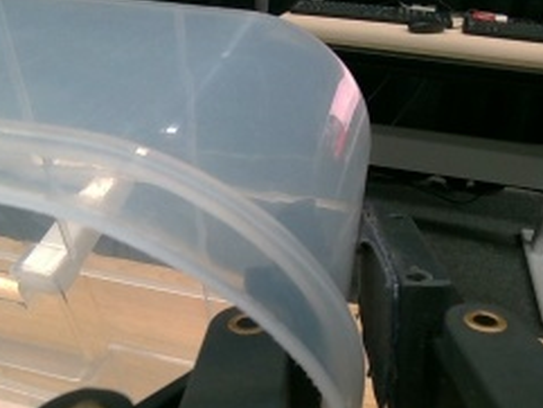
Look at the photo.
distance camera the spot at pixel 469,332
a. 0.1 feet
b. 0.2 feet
b
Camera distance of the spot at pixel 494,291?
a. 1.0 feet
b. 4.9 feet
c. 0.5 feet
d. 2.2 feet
b
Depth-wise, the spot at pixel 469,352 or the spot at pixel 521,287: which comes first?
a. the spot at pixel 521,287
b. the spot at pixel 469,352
b
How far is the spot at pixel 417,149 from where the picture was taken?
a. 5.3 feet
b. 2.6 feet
a
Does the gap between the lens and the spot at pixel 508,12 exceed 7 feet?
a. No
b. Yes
a
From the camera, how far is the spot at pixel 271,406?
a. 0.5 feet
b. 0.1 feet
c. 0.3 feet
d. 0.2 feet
d
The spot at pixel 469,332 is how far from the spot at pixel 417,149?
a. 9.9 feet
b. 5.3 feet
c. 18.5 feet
b
